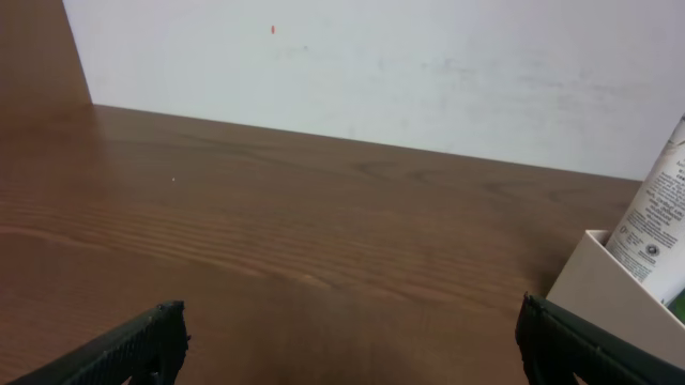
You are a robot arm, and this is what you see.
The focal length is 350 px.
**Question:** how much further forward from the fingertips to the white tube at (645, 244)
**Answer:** 12.7 centimeters

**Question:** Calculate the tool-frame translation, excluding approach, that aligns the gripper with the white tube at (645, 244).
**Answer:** right by 20.8 centimeters / down by 6.4 centimeters

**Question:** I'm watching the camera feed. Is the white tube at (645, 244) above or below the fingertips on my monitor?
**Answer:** above

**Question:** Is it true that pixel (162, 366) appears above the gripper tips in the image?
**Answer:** no

